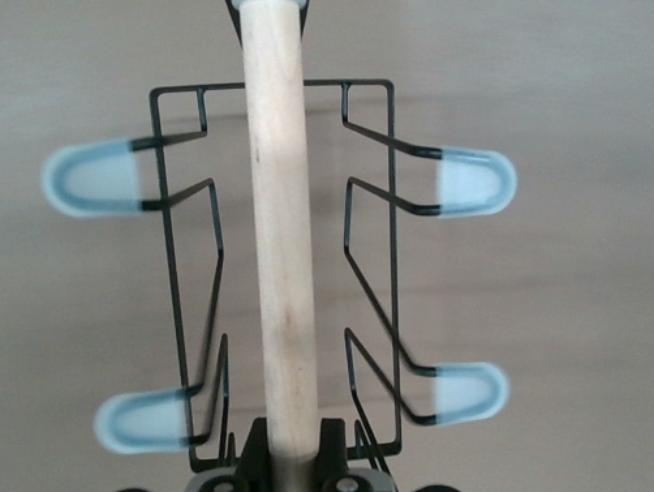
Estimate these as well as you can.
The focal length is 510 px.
> What's the z-distance of the point at column 637, row 0 from the camera?
~34.2 centimeters
> Find the distance between the point at column 315, row 105 and the camera.
~36.2 centimeters
> In this picture, how far from the camera is the point at column 12, row 265?
~39.5 centimeters
